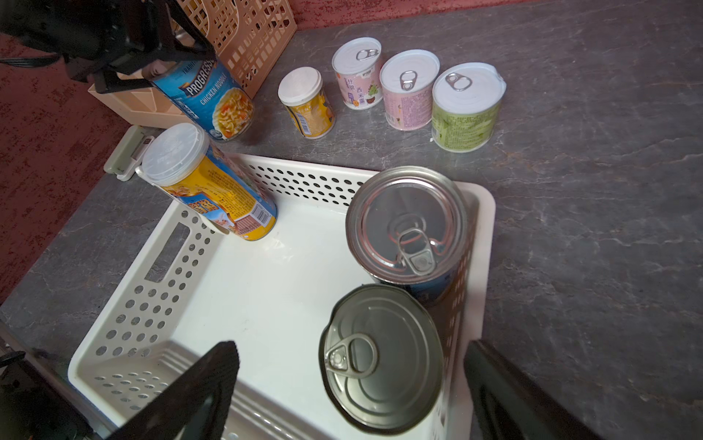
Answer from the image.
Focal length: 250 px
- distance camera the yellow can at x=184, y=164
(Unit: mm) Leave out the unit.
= 223
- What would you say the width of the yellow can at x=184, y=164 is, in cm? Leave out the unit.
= 6.5
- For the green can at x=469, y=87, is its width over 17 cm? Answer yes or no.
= no
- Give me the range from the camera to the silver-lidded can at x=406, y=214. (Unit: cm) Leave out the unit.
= 17.9
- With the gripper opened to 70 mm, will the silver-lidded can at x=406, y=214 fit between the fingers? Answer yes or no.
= no
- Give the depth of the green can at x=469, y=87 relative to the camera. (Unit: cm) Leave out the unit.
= 27.9
